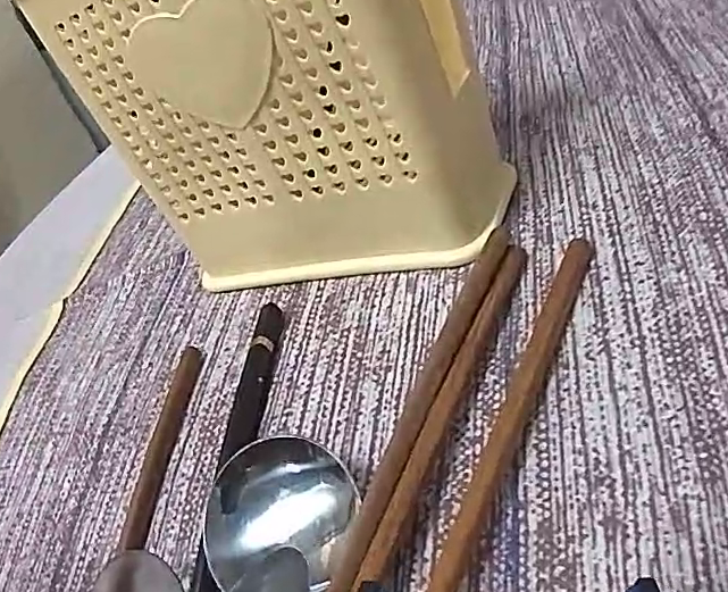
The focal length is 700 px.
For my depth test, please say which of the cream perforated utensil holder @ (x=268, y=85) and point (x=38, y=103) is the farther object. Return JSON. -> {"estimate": "point (x=38, y=103)"}
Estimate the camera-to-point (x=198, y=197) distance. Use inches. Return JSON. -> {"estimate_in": 10}
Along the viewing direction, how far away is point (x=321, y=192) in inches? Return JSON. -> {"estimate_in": 10}
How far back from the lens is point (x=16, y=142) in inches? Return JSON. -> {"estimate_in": 37}
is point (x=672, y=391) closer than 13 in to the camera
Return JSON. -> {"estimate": true}
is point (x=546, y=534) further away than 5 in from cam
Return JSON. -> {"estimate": true}
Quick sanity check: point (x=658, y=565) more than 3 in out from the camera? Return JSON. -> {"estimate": true}
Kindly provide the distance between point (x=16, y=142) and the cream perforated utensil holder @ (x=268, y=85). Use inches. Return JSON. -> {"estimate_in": 36}
